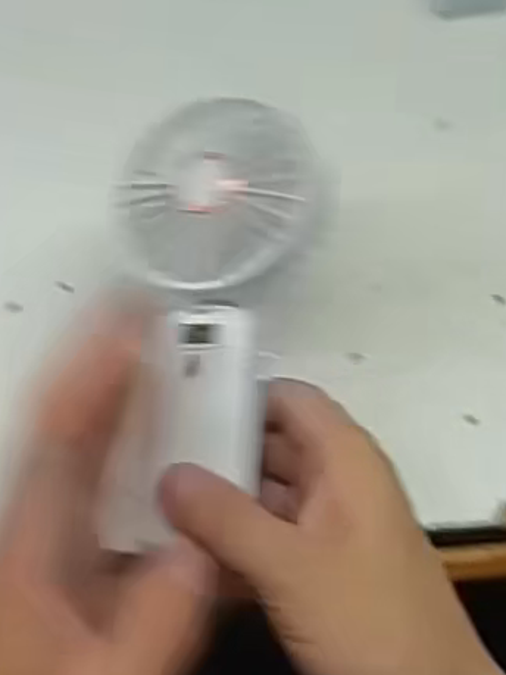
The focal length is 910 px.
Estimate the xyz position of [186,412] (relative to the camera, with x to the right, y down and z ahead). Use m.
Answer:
(-0.026, 0.028, 0.353)

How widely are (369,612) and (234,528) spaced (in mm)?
53

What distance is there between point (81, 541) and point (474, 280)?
0.253m

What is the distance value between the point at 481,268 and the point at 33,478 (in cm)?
26.5

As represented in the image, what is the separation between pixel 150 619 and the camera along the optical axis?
281 mm

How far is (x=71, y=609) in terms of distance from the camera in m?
0.278

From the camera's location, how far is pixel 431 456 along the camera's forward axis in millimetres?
425

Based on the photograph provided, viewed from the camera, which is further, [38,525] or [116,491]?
[116,491]

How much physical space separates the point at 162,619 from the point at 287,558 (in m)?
0.051

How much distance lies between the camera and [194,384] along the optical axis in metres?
0.355

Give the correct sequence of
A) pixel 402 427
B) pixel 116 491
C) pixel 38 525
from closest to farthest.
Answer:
pixel 38 525 → pixel 116 491 → pixel 402 427

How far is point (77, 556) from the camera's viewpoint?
0.937 ft

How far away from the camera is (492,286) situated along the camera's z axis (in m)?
0.455

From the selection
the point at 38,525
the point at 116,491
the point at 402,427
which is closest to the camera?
the point at 38,525

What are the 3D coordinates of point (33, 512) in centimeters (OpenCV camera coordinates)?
(-6.7, 5.3, 28.4)

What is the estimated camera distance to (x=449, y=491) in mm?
418

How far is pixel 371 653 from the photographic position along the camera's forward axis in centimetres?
29.0

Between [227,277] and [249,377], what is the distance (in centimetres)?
4.0

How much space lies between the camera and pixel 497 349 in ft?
1.445

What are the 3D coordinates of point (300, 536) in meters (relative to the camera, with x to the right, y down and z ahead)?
(0.016, 0.067, 0.319)

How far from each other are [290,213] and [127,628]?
162mm
